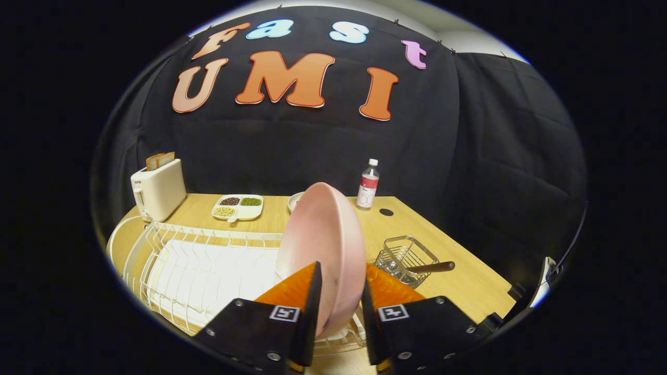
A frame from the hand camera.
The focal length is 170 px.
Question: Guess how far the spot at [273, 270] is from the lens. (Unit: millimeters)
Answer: The camera is 262 millimeters from the spot at [273, 270].

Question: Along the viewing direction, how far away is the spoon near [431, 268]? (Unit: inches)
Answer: Close to 6.3 inches.

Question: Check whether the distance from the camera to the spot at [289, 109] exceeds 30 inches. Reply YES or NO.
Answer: NO

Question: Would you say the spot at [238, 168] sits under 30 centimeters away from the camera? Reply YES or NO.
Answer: NO

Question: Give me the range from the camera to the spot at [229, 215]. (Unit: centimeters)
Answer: Somewhere near 39.9 centimeters.

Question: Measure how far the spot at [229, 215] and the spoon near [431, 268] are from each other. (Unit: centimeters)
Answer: Looks like 47.2 centimeters.

